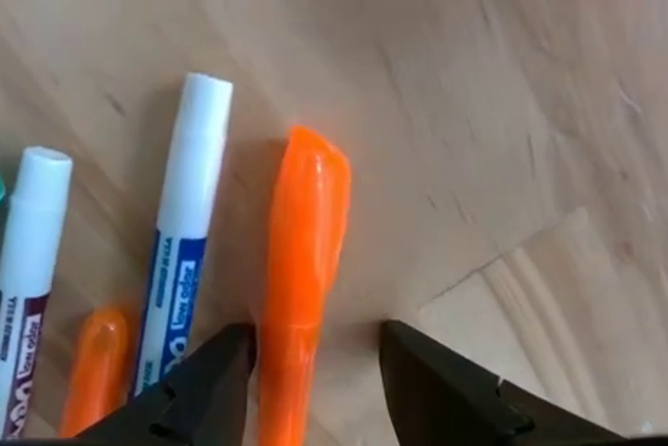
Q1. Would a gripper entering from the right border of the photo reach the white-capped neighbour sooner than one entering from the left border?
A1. no

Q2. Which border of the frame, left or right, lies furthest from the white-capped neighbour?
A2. right

